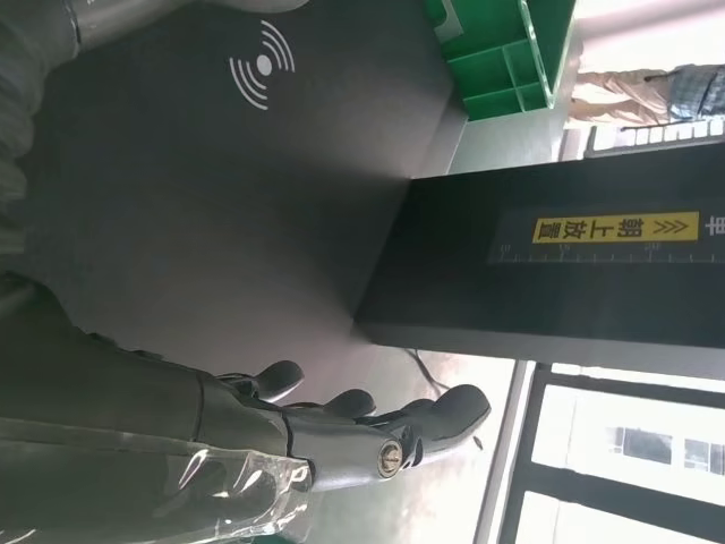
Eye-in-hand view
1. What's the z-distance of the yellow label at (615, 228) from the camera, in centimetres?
29 cm.
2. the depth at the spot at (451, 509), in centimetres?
55 cm.
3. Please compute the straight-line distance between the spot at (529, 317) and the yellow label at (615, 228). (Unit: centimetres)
7 cm.
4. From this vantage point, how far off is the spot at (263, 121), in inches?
11 in.
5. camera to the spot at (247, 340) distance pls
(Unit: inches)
11 in.
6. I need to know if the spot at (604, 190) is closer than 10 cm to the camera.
No.
